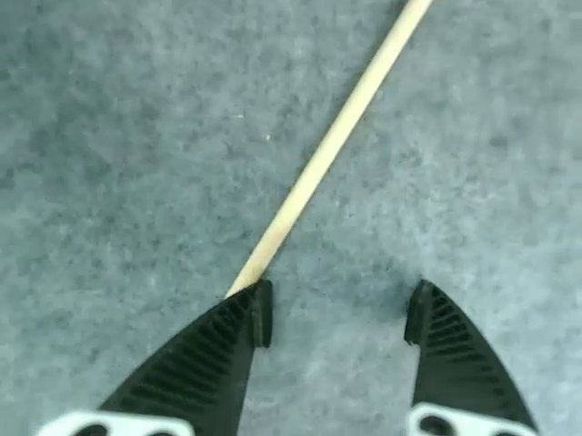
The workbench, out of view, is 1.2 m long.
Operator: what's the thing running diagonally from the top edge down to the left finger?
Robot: a thin, pale wooden stick
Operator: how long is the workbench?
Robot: 1.2 m
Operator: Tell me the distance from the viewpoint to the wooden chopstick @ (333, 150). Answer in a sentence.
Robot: The distance between the lens and the wooden chopstick @ (333, 150) is 11.8 centimetres.
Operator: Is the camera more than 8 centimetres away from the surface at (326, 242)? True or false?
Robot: true
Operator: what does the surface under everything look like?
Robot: mottled grey, flat
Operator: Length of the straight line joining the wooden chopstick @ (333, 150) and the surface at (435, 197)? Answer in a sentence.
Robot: The actual distance between the wooden chopstick @ (333, 150) and the surface at (435, 197) is close to 3.3 centimetres.
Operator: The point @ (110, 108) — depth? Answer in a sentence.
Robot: The point @ (110, 108) lies at roughly 11.8 centimetres from the camera.
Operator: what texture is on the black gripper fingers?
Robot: ridges
